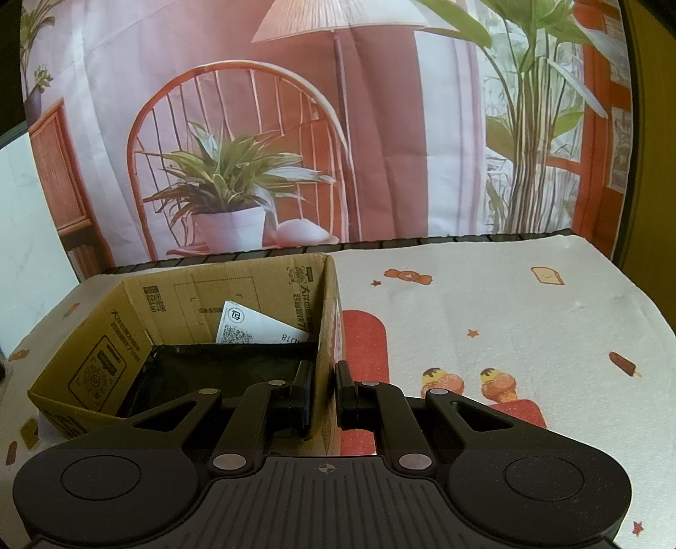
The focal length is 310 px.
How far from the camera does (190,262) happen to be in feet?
1.768

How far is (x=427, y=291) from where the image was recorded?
0.366 metres

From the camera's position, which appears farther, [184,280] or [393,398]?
[184,280]

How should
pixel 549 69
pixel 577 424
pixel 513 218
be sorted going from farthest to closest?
pixel 513 218 → pixel 549 69 → pixel 577 424

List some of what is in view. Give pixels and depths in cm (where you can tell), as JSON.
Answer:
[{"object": "potted plant", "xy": [228, 198], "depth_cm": 50.1}, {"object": "patterned white tablecloth", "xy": [507, 312], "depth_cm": 30.9}, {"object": "cardboard box", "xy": [328, 321]}, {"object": "white label", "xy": [254, 330], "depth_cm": 27.2}]

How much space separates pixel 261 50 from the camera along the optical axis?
0.349 metres

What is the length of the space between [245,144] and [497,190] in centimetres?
41.2

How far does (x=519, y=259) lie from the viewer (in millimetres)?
398

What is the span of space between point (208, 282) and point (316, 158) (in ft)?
0.951

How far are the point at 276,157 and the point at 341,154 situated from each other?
0.102 meters

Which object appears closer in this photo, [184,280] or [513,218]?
[184,280]

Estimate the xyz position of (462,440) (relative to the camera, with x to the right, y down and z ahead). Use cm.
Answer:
(2.9, 3.3, 6.1)

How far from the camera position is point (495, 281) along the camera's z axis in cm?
36.4

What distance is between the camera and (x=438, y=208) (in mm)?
477

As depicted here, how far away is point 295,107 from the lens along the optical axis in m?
0.404

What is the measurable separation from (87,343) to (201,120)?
0.389m

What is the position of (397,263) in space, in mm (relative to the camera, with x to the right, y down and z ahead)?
(92, -43, 433)

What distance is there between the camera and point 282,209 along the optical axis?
0.507 metres
